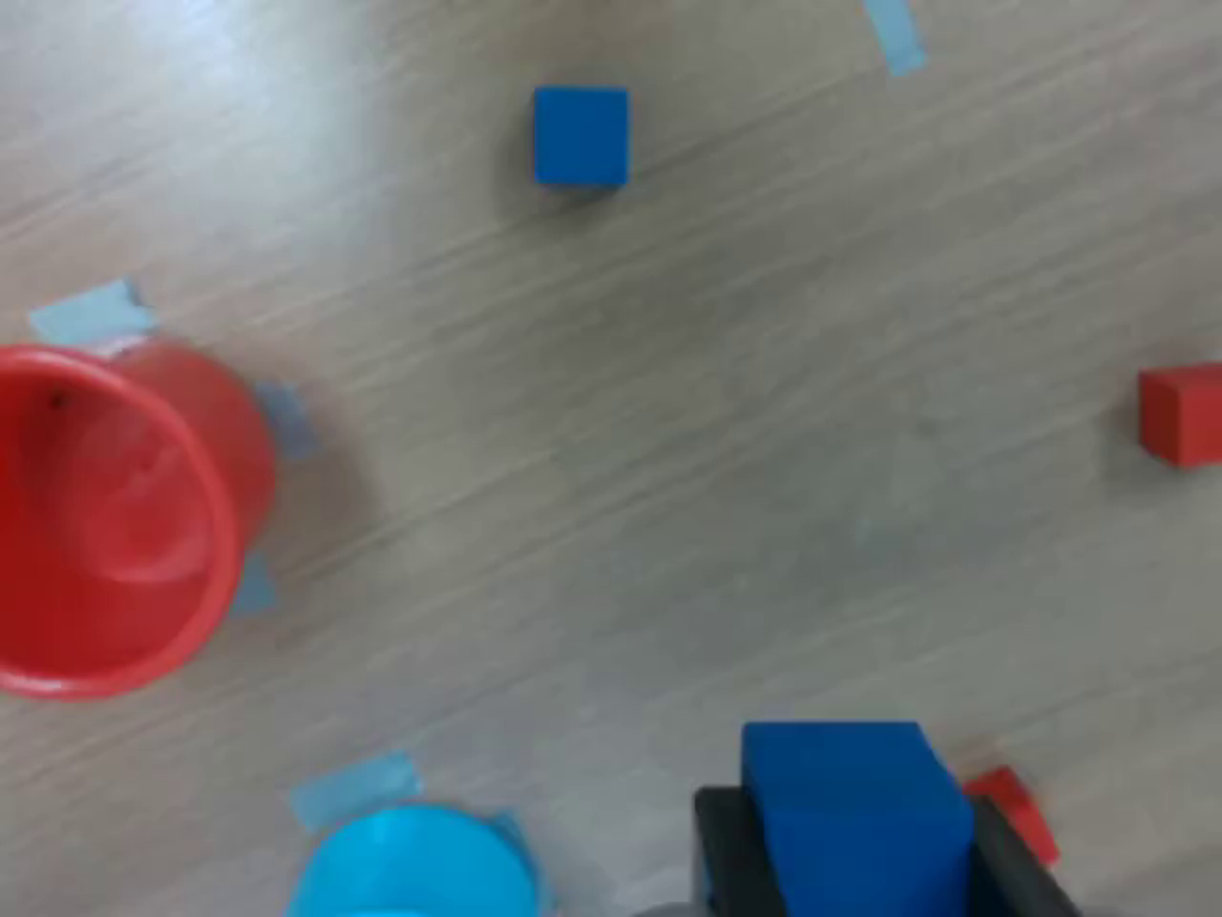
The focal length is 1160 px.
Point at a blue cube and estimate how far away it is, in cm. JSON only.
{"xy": [579, 119], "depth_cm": 31.8}
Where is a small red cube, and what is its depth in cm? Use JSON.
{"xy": [1180, 396], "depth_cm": 34.7}
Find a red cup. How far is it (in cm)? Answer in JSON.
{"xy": [138, 453], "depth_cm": 36.1}
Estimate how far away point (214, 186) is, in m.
0.35
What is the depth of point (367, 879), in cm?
35.2
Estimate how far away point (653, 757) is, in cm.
40.3
